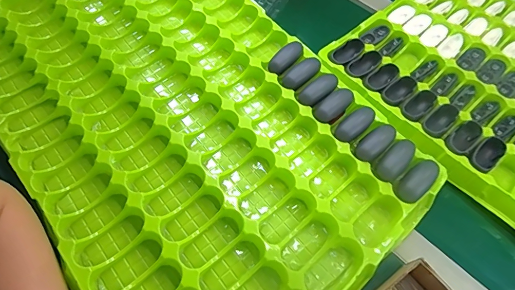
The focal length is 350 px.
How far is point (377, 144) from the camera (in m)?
0.414
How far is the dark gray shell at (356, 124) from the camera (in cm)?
43.2
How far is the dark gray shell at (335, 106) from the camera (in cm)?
44.7
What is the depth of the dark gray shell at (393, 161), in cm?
41.0
